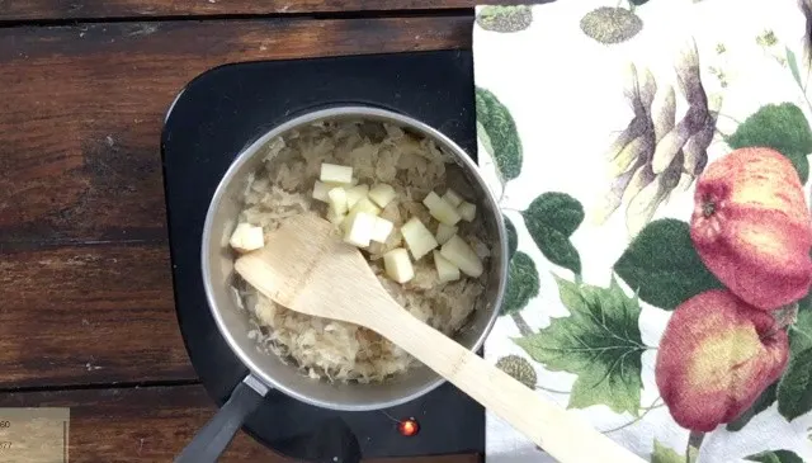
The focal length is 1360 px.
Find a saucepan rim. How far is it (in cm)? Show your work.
Pixel: (322, 117)
Edges: (221, 335), (467, 155)
Size in the image = sqrt((467 - 221)**2 + (335 - 155)**2) = 305 px
Actual size ~ 19.0 cm
Depth = focal length * actual size / size in the image = 1360 * 19.0 / 305 = 84.7 cm
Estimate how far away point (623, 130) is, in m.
0.92
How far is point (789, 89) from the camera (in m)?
0.93
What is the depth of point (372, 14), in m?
0.93
